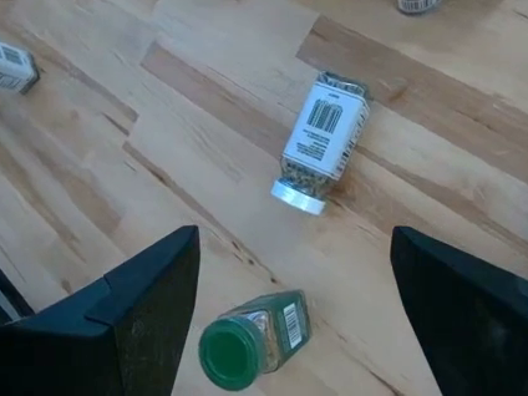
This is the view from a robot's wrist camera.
If the picture loses rows of pixels from its bottom, does the white-lidded jar @ [321, 142] outlast the green-lidded jar @ [253, 340]?
(A) yes
(B) no
A
After turning the picture upside down, would the green-lidded jar @ [253, 340] end up nearer the bottom edge than the white-lidded jar @ [321, 142]?
(A) no
(B) yes
A
